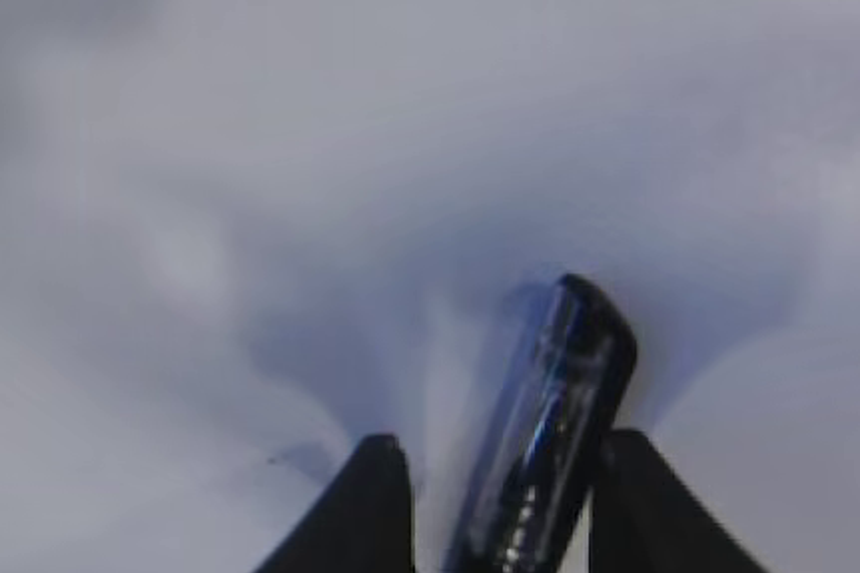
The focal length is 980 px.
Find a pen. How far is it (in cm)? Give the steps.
Position in the image: (571, 388)
Edge pixels: (471, 513), (566, 549)
Size in pixels = sqrt((566 - 471)^2 + (549 - 513)^2) = 102 px
Physical size: about 1.3 cm
Distance = focal length * physical size / size in pixels = 980 * 1.3 / 102 = 12.5 cm
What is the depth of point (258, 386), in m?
0.124
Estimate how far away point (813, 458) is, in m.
0.134
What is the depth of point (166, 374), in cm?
12.3
